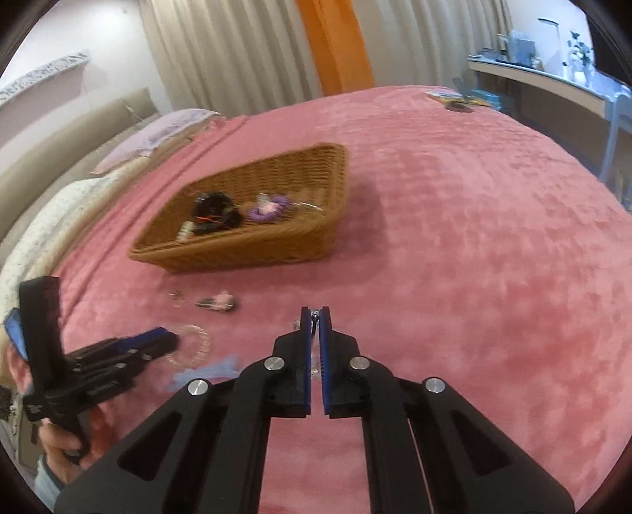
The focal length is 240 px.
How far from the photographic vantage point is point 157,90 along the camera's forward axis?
149.3cm

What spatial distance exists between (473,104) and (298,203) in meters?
0.80

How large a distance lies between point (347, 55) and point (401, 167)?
5.661 ft

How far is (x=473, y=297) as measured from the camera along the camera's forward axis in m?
0.16

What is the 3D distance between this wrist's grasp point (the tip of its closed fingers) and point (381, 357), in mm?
60

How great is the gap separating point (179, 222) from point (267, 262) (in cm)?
20.4

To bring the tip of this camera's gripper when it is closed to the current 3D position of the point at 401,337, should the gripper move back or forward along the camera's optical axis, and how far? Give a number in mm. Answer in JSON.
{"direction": "forward", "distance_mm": 31}

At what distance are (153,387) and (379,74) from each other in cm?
212.8

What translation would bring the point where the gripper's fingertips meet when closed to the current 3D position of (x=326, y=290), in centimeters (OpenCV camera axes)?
(0.8, -0.8, 8.1)

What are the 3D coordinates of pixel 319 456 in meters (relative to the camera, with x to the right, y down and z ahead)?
(0.003, 0.123, 0.113)

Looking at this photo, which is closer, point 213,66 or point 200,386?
point 200,386

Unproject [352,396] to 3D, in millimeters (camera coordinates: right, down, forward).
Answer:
(12, 44, 67)

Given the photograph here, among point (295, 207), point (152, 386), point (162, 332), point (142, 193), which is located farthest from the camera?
point (142, 193)

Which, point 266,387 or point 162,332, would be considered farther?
point 162,332

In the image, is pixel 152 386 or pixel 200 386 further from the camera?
pixel 152 386

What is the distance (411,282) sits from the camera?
19.1 centimetres

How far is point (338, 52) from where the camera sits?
1.34 m

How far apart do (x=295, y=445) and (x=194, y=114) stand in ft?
5.11

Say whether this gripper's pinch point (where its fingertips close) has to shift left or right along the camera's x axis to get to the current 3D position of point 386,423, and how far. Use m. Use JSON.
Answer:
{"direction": "right", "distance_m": 0.018}

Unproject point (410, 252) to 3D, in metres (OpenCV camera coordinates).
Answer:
(0.089, -0.005, 0.214)

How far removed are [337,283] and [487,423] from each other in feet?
0.57

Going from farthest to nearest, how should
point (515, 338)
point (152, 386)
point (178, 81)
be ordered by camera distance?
point (178, 81)
point (152, 386)
point (515, 338)

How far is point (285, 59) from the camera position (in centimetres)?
141.8

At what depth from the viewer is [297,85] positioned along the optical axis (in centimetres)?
157.8

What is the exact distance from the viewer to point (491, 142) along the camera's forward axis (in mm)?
350

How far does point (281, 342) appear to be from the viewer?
94 mm

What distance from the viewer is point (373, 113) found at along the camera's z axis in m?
0.63
